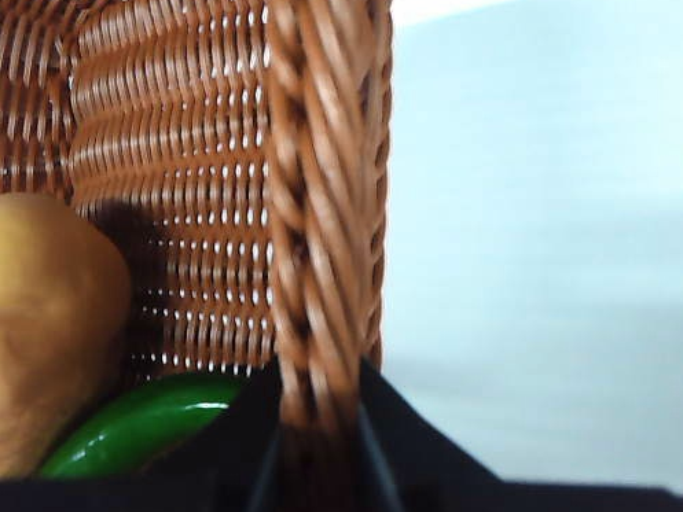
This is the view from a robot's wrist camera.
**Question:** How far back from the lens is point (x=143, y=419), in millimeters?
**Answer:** 159 millimeters.

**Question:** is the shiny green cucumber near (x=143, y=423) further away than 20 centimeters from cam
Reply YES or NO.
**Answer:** NO.

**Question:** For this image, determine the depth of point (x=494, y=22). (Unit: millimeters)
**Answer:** 359 millimeters.

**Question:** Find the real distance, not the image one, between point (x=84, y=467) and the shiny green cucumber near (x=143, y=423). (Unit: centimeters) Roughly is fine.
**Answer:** 2 centimeters.

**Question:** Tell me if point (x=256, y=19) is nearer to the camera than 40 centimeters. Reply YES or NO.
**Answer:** YES.

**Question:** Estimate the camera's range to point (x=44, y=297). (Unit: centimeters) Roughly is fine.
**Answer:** 17 centimeters.

